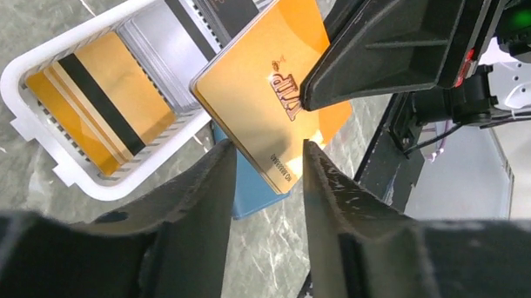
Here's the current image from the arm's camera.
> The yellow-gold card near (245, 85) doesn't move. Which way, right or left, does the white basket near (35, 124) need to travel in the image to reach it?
Right.
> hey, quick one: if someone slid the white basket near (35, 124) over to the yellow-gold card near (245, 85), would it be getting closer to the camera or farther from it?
Closer.
